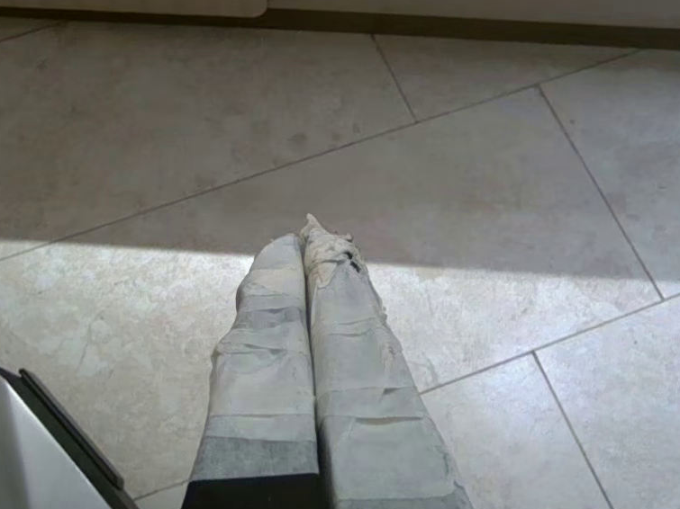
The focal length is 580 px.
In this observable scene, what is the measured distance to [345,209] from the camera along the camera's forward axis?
0.78 meters

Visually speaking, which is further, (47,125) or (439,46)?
(439,46)

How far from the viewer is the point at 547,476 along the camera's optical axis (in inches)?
27.39

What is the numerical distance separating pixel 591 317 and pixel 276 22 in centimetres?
58.5

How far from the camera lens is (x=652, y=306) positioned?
79.1cm

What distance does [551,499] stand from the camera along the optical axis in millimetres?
688

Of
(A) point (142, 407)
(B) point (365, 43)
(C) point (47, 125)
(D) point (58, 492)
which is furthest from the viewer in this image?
(B) point (365, 43)

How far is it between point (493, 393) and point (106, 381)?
46.4cm

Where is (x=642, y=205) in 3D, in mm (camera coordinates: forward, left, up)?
(838, -397, 64)

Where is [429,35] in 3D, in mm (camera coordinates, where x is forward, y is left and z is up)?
(887, -125, 319)

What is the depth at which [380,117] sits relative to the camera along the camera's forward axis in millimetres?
833

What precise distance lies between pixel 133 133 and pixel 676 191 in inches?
29.16

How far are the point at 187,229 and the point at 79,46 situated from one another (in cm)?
34.0

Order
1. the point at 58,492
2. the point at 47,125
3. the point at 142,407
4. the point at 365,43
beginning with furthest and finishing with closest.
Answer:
1. the point at 365,43
2. the point at 47,125
3. the point at 142,407
4. the point at 58,492

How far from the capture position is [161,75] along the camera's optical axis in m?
0.82

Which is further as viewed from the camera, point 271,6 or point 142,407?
point 271,6

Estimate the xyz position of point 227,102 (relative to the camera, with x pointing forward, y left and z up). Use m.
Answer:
(0.813, 0.160, 0.213)

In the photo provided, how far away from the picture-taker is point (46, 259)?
700mm

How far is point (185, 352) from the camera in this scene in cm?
68.4

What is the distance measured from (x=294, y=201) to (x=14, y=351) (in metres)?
0.40

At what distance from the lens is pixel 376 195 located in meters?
0.79

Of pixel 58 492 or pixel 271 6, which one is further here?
pixel 271 6
